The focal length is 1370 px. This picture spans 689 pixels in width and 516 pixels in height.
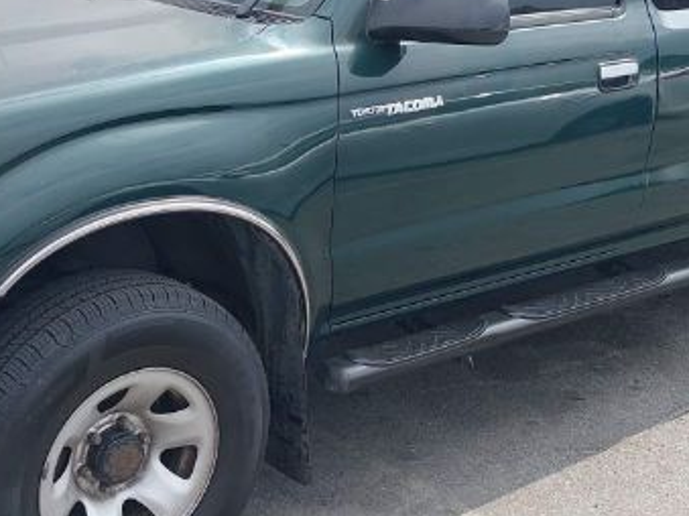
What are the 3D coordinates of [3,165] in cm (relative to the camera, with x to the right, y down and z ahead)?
(-71, -19, 282)

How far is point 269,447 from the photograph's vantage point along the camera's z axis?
3.62 metres

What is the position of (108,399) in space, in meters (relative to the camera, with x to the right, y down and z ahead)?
(-0.53, 0.32, 3.10)

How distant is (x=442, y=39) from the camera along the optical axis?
3313 mm

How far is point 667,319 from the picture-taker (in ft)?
17.4

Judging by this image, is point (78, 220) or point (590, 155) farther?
point (590, 155)

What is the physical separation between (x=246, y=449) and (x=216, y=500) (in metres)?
0.14

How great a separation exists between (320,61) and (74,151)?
701 millimetres

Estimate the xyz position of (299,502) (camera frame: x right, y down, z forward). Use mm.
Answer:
(-125, 679, 3821)

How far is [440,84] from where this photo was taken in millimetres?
3556

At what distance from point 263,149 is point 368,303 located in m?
0.65

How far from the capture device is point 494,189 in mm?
3786

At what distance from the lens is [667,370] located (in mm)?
4816

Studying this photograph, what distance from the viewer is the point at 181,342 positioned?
3083 mm

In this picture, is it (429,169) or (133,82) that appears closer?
(133,82)

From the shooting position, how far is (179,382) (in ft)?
10.4

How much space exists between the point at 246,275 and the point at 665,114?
1541 mm

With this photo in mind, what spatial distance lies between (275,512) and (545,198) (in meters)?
1.18

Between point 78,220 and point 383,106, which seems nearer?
point 78,220

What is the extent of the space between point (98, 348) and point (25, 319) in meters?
0.17

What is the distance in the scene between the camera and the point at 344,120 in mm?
3364
